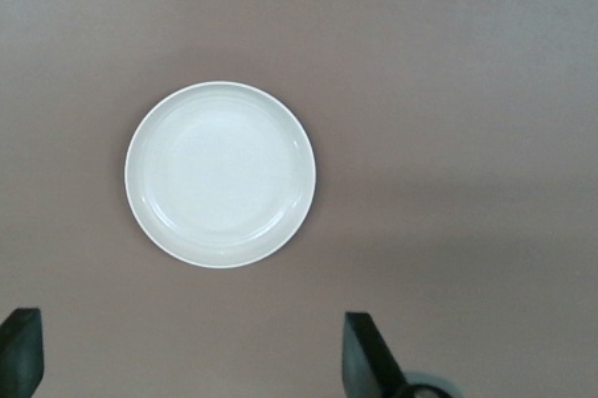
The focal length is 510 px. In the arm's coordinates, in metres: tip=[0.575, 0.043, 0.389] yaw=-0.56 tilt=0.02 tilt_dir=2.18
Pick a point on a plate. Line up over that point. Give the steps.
Plate: at (220, 164)
Where the gripper would land: (223, 153)
Offset right in the image ≈ -0.004 m
Offset up in the image ≈ -0.013 m
Image right, in the arm's axes = (cos(yaw), sin(yaw)) = (cos(-0.56), sin(-0.56)) = (0.847, -0.531)
Image up, in the arm's axes = (-sin(yaw), cos(yaw)) = (0.531, 0.847)
Move = offset right × image right + offset up × image up = -0.004 × (0.847, -0.531) + (-0.013) × (0.531, 0.847) = (-0.010, -0.009) m
Target = tip + move = (0.575, 0.043) + (-0.010, -0.009) = (0.565, 0.034) m
Distance to move = √((-0.010)² + (-0.009)²) = 0.013 m
Already lined up (within 0.02 m)? 0.013 < 0.02, so yes
